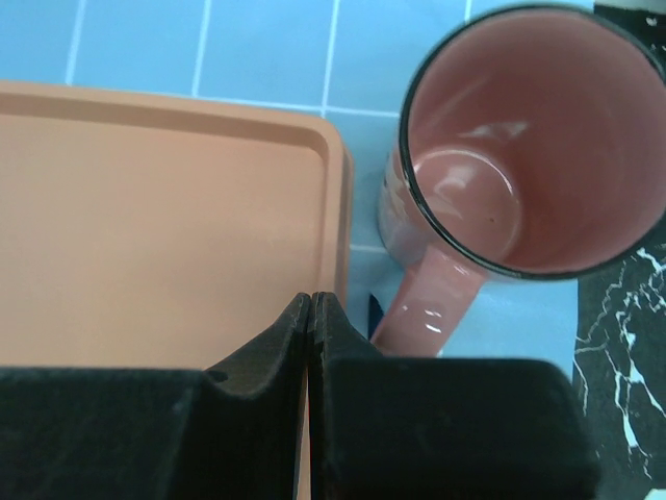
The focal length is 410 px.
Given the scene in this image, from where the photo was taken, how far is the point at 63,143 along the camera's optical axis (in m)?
0.233

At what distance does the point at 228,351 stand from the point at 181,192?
3.60 inches

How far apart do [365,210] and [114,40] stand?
0.629ft

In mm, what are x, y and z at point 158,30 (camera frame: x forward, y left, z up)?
(255, 110, 140)

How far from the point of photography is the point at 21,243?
9.00 inches

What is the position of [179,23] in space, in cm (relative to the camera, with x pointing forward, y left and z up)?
(25.5, 9.7, 14.5)

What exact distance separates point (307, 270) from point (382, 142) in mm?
89

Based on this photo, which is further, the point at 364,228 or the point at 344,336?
the point at 364,228

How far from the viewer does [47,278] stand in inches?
8.90

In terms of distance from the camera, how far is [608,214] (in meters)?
0.144

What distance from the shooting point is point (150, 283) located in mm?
223

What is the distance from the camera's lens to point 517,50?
140 millimetres

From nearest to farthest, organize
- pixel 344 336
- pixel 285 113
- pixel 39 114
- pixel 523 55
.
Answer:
pixel 344 336
pixel 523 55
pixel 285 113
pixel 39 114

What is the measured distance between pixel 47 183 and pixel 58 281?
57mm

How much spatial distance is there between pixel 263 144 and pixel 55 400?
209mm

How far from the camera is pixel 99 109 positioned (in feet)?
0.724

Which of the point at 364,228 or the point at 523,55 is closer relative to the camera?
the point at 523,55

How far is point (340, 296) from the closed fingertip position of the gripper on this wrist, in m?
0.072

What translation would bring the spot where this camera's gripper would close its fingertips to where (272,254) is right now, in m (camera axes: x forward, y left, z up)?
(0.072, 0.025, 0.016)

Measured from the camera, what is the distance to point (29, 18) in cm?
25.8

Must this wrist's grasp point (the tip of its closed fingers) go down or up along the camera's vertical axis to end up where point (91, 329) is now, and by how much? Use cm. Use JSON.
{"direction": "down", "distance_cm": 2.5}

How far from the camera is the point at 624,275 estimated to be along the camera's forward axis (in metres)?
0.230

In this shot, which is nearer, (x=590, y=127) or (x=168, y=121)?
(x=590, y=127)

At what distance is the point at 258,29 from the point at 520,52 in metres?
0.172

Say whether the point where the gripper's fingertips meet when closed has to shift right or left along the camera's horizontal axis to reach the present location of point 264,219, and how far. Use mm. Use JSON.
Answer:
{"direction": "left", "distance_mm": 29}

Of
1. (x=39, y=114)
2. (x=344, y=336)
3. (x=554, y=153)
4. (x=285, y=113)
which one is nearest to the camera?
(x=344, y=336)

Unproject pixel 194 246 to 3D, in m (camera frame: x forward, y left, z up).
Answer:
(0.224, 0.077, 0.004)
